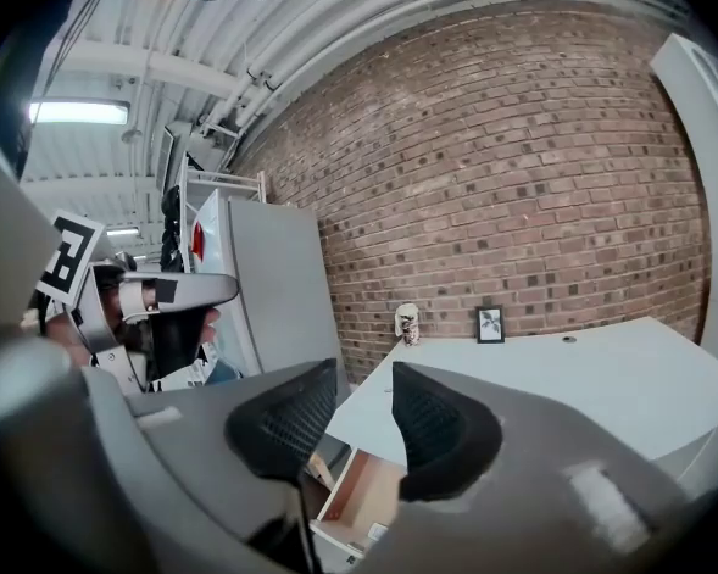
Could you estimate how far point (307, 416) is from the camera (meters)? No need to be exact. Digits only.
0.09
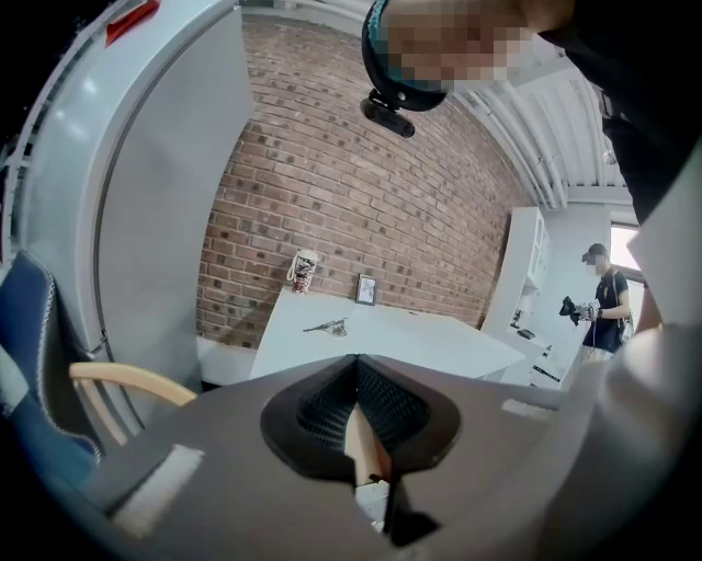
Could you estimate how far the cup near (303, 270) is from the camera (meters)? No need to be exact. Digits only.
0.65
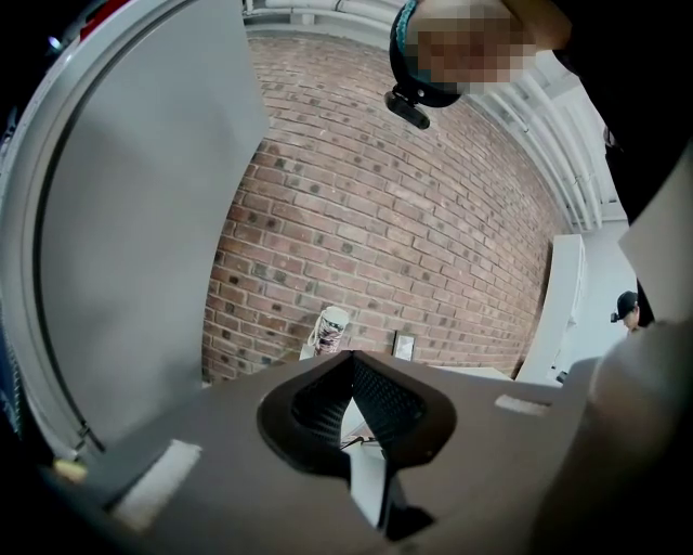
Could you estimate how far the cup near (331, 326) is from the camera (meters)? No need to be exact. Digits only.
0.48
